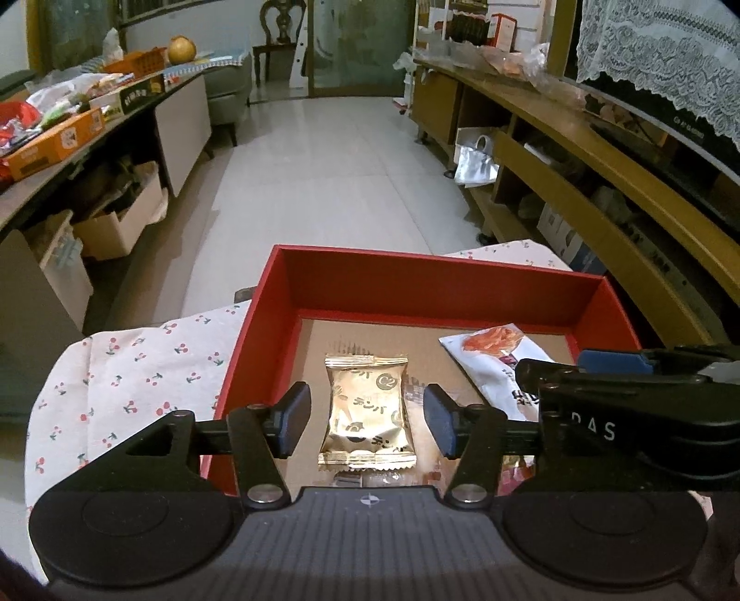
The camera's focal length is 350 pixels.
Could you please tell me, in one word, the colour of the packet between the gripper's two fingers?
Gold
Which is farther out, the surface at column 397, row 40 or the small snack packet at column 367, row 419?
The surface at column 397, row 40.
How far does the surface at column 286, row 228 lie from the point of view of this shot? No need to be exact. Say it as you would aloud.
Nine hundred millimetres.
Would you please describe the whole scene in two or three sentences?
A black gripper is held over an open red box containing a few wrapped packets, which sits on a cloth printed with cherries. Behind it is a room with a pale, shiny tiled floor, a cluttered table on the left and a long wooden unit with a lace-draped screen on the right. A dark wooden chair can be seen at the far end.
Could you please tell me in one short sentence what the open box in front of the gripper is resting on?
The open box is resting on a pale cloth with a small cherry print.
Is the cherry-print cloth at column 134, row 370 or is the surface at column 449, row 401 the farther one from the camera?
The cherry-print cloth at column 134, row 370.
From where this photo was taken, how far away is the red box at column 434, row 278? No need to be exact. Say it as you would aloud.
Two hundred sixty-eight millimetres.
